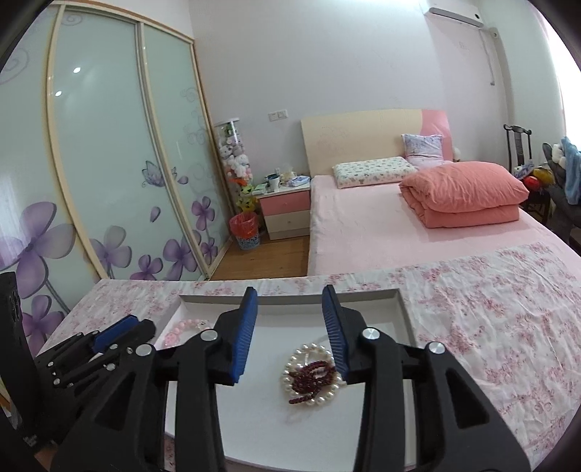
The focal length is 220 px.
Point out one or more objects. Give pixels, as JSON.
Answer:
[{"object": "white pearl bracelet", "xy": [321, 400]}]

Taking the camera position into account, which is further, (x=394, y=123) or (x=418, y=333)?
(x=394, y=123)

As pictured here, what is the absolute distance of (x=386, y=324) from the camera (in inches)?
9.48

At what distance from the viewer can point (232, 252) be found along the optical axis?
2.077 meters

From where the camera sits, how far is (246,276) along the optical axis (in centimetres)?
169.4

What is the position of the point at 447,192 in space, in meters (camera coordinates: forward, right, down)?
(0.838, 0.731, -0.200)

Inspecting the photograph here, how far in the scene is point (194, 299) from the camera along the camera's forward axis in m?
0.322

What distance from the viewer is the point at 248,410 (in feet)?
0.582

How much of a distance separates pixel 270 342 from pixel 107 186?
1196 millimetres

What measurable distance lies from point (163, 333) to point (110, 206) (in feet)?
3.372

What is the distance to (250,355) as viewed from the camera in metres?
0.245

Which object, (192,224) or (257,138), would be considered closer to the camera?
(192,224)

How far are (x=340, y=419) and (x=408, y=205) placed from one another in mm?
1295

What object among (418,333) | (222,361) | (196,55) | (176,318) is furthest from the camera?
(196,55)

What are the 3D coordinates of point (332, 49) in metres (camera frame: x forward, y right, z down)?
(1.529, 0.397, -1.747)

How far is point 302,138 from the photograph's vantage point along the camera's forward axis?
1.986 m

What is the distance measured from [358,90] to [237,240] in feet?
6.265

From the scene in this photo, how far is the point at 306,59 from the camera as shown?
1613 millimetres
